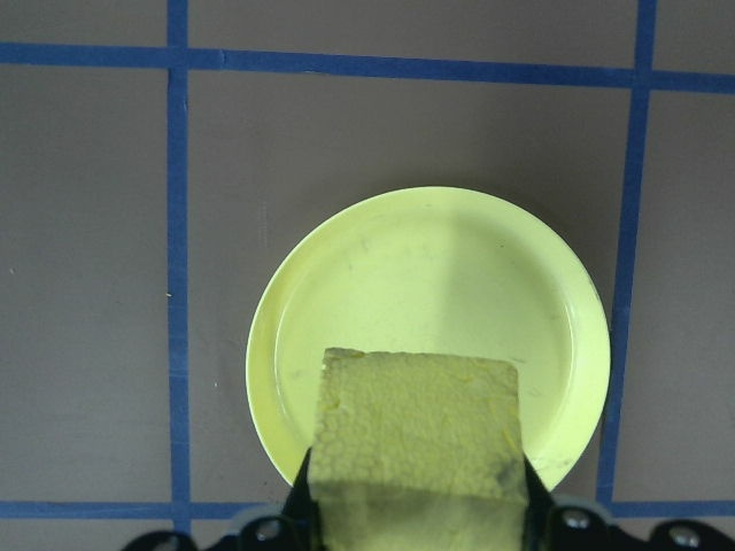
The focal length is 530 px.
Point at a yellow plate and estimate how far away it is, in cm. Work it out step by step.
Position in the image: (450, 270)
Opposite edges: (251, 333), (608, 339)
Span in the image = √((608 - 251)² + (339 - 333)²) = 357 px
Physical span ≈ 18.2 cm
Distance = focal length × physical span / span in the image = 530 × 18.2 / 357 = 27.0 cm
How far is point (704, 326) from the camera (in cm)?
29.1
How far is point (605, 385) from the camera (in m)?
0.28
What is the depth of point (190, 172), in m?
0.27
